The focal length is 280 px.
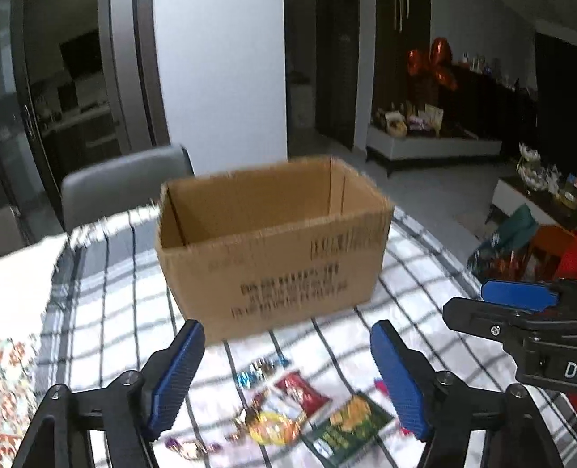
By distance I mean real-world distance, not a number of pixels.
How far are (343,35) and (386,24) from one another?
639mm

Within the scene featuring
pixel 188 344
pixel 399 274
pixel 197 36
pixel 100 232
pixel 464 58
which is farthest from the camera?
pixel 464 58

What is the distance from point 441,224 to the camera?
1735 millimetres

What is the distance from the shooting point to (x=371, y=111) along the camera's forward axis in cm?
230.1

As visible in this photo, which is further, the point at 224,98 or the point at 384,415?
the point at 224,98

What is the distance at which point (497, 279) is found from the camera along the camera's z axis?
1.524 ft

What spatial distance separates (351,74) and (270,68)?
167.2 cm

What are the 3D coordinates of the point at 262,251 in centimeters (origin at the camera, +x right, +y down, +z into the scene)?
(-2.2, 1.5, 23.8)

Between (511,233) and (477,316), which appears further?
(511,233)

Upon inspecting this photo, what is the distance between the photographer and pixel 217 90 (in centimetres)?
112.7

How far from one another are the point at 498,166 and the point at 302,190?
3.76 m

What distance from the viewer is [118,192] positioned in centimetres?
57.1

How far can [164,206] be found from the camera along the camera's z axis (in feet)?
0.94

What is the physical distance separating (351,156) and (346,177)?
8.176 feet

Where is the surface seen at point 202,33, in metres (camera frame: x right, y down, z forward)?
(-0.374, -0.895, 0.936)

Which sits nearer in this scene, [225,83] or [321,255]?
[321,255]

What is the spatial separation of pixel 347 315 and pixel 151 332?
0.26 m

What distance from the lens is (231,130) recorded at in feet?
4.18

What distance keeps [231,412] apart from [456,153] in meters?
3.00

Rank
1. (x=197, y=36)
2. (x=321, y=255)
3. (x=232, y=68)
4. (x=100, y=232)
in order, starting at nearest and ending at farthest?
1. (x=321, y=255)
2. (x=100, y=232)
3. (x=197, y=36)
4. (x=232, y=68)

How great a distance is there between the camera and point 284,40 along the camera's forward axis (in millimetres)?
1079

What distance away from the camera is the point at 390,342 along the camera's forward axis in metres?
0.10

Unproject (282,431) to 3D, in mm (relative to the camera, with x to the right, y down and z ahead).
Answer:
(-5, 185, 211)
